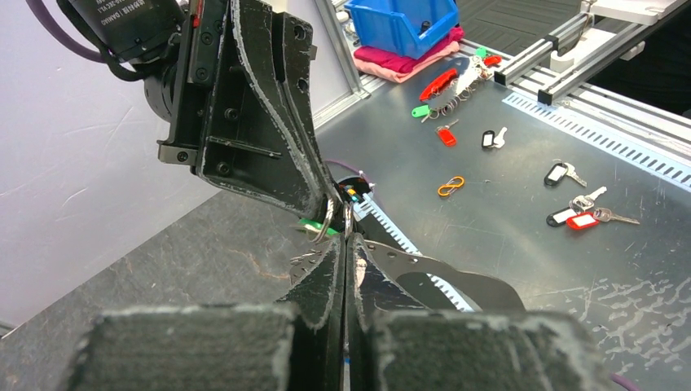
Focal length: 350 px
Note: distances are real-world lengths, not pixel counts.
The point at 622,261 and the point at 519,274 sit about 12.6 cm from each other.
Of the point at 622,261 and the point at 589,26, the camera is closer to the point at 622,261.
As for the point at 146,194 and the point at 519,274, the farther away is the point at 146,194.
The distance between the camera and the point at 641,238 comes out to 46.4 cm.
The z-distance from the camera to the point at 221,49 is 18.1 cm.
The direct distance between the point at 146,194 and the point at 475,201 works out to 71.3 cm.
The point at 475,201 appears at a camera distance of 58.8 cm.
